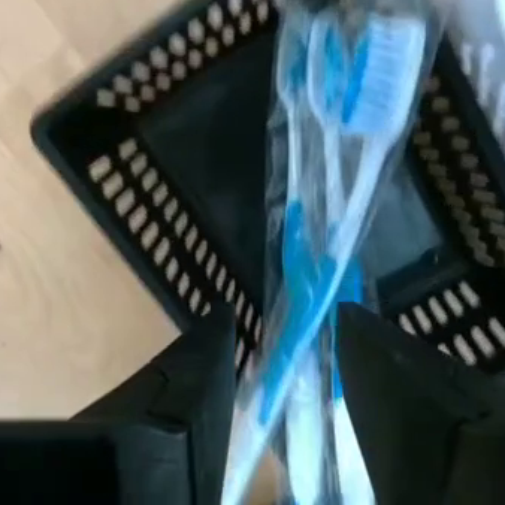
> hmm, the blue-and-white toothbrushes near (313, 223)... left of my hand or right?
Right
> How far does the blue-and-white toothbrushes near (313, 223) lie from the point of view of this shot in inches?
Around 6.3 in
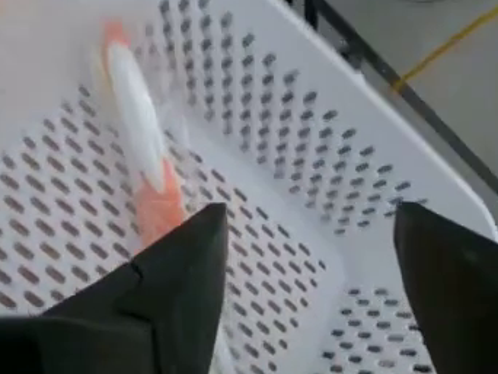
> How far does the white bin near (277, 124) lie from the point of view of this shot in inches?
Around 7.8 in
